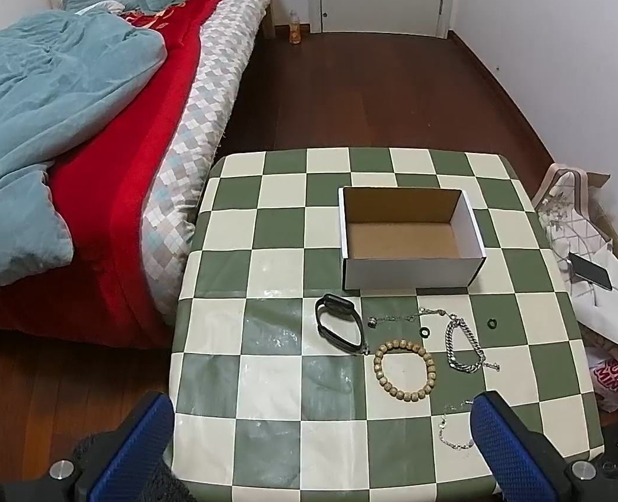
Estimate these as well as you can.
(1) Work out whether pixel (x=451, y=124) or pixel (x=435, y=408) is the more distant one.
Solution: pixel (x=451, y=124)
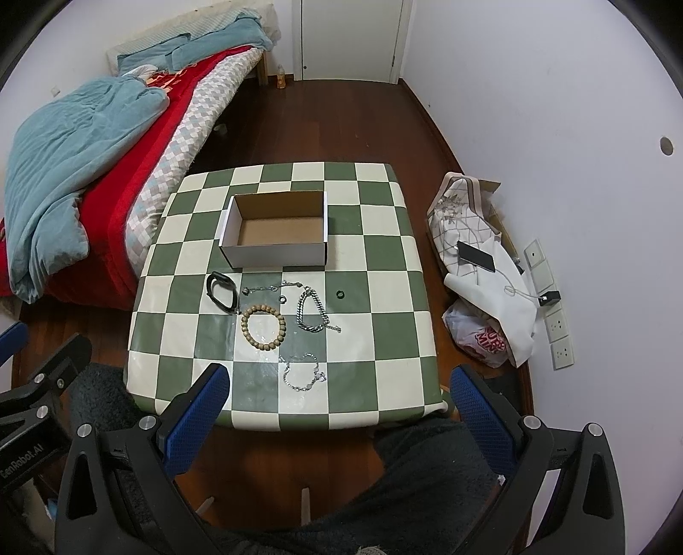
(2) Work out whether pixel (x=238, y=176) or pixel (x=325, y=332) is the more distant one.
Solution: pixel (x=238, y=176)
